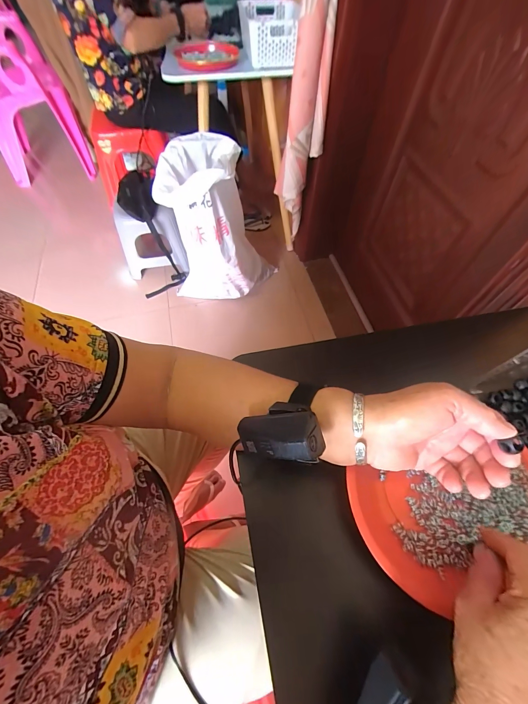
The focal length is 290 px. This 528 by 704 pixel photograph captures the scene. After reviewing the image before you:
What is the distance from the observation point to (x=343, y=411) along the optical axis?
0.245 meters

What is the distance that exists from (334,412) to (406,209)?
1.011 meters

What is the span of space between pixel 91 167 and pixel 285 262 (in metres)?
1.312

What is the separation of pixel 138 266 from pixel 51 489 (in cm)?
135.7

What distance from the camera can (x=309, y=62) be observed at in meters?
0.848

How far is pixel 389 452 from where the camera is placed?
9.30 inches

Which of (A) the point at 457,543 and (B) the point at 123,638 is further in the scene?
(A) the point at 457,543

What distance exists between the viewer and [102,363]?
0.822 feet

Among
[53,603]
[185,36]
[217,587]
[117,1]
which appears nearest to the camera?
[53,603]

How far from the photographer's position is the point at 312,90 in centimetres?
93.6

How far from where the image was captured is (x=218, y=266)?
120.5 cm

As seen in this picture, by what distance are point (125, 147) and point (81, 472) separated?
4.999ft

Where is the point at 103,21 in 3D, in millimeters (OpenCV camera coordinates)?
(-503, -1036, 923)

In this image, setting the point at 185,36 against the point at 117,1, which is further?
the point at 185,36

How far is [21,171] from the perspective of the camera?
166.2cm

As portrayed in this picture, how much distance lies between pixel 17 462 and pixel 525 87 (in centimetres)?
94.6

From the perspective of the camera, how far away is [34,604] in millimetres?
180

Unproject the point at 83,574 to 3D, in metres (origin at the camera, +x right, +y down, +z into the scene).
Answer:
(-0.128, 0.157, 0.208)

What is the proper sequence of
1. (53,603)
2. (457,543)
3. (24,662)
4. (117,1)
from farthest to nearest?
(117,1), (457,543), (53,603), (24,662)

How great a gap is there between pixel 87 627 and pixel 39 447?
123 millimetres

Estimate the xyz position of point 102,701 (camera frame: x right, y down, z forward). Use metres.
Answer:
(-0.103, 0.224, 0.189)

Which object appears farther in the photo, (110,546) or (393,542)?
(393,542)

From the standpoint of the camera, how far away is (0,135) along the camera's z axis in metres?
1.552
